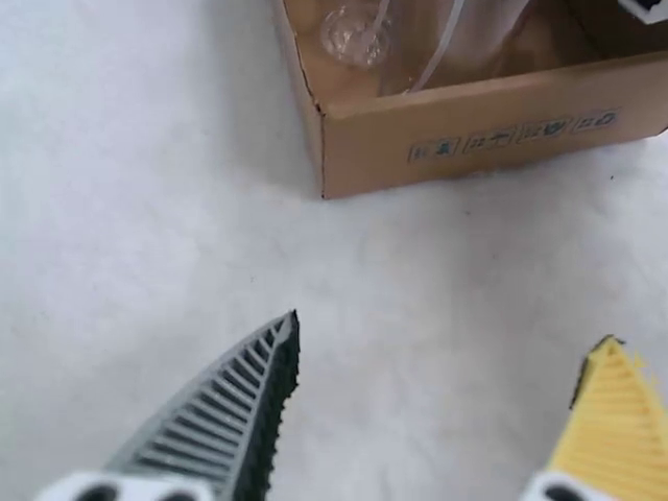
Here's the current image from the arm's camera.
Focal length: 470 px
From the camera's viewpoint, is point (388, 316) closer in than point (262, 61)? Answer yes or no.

Yes

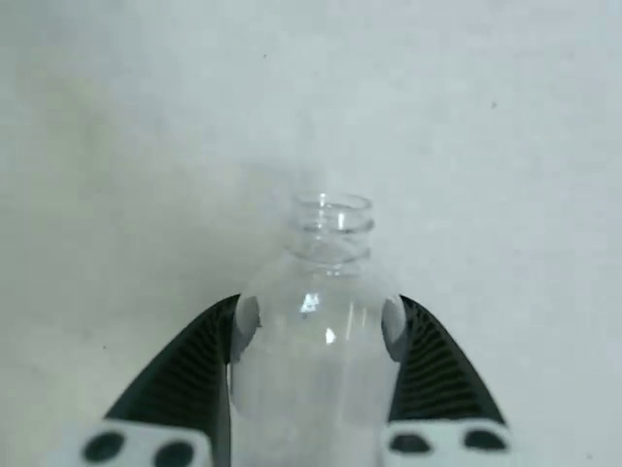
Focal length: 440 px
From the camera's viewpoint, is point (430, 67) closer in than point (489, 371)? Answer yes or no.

Yes

